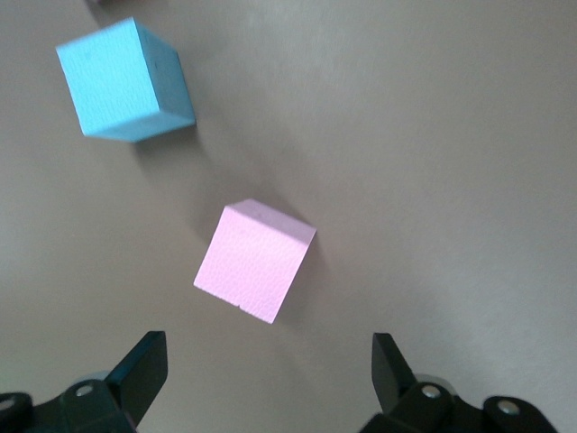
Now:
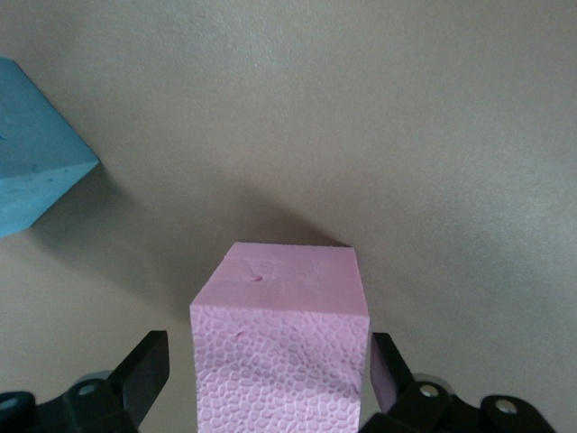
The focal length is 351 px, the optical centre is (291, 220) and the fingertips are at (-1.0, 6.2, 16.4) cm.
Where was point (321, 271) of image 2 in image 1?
[293, 226]
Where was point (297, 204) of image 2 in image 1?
[293, 194]
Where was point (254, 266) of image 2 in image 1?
[259, 210]
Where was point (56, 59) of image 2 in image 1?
[199, 60]
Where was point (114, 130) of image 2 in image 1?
[212, 108]
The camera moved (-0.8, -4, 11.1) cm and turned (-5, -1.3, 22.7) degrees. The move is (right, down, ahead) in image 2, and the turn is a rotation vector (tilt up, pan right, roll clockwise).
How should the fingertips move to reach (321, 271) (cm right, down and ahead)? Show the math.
Match in image 1: (293, 226)
Lens distortion: small
Corrected for the turn = (293, 226) rotated by (5, 1.3, -22.7) degrees = (297, 193)
Parallax in y = 193 - 271 = -78 px
Pixels from centre = 193 - 220 = -27 px
Depth = (focal length × move down - pixels from centre × move ahead) / parallax = (351 × (-4) - (-27) × 11.1) / (-78) = (-1404 - (-299.7)) / (-78) = -1104.3 / (-78) = 14.2 cm
Right of the camera = (x - centre x) × depth / focal length = (321 - 291) × 14.2 / 351 = 1.2 cm
Down from the camera = (y - centre y) × depth / focal length = (271 - 220) × 14.2 / 351 = 2.1 cm
From the fingertips = (right, down, depth) - fingertips = (1.2, 2.1, 14.2) - (-1.0, 6.2, 16.4) = (2.2, -4.1, -2.2) cm
Between the fingers? no
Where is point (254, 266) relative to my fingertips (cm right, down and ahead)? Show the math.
Match in image 1: (259, 210)
Lens distortion: small
Corrected for the turn = (259, 210) rotated by (5, 1.3, -22.7) degrees = (259, 192)
Parallax in y = 192 - 266 = -74 px
Pixels from centre = 192 - 220 = -28 px
Depth = (focal length × move down - pixels from centre × move ahead) / parallax = (351 × (-4) - (-28) × 11.1) / (-74) = (-1404 - (-310.8)) / (-74) = -1093.2 / (-74) = 14.8 cm
Right of the camera = (x - centre x) × depth / focal length = (254 - 291) × 14.8 / 351 = -1.6 cm
Down from the camera = (y - centre y) × depth / focal length = (266 - 220) × 14.8 / 351 = 1.9 cm
From the fingertips = (right, down, depth) - fingertips = (-1.6, 1.9, 14.8) - (-1.0, 6.2, 16.4) = (-0.6, -4.3, -1.6) cm
Between the fingers? no
